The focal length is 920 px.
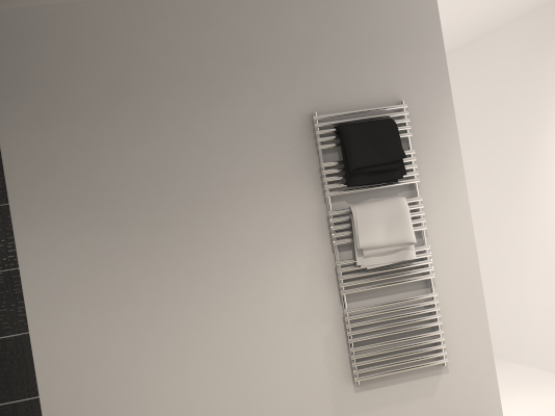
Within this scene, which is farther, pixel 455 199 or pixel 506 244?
pixel 506 244

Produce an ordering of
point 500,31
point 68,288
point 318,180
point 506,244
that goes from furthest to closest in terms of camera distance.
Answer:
point 506,244 > point 500,31 > point 318,180 > point 68,288

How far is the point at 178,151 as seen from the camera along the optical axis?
165 inches

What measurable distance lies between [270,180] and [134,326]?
0.90 m

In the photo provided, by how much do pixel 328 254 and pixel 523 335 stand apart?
126 inches

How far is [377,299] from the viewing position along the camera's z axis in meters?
4.37

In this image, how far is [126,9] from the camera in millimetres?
4149

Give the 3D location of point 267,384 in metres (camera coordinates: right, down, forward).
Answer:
(-0.04, 0.81, 4.24)

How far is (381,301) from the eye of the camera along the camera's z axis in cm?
437

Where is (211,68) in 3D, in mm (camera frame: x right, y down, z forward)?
(-302, -641, 4226)

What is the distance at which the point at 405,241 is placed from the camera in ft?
14.1

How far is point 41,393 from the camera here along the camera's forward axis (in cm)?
402

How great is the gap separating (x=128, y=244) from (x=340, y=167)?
104cm

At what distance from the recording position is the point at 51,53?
4.07 metres

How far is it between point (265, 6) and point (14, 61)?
1159 mm

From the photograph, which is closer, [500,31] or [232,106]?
[232,106]

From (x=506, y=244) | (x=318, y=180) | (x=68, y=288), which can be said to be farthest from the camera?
(x=506, y=244)

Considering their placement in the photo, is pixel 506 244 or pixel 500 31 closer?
pixel 500 31

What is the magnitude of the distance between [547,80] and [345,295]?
103 inches

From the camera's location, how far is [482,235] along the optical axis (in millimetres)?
7379

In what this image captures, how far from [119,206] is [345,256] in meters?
1.08

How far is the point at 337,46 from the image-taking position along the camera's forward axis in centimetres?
436

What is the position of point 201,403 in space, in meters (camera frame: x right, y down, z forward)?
(-0.34, 0.88, 4.17)
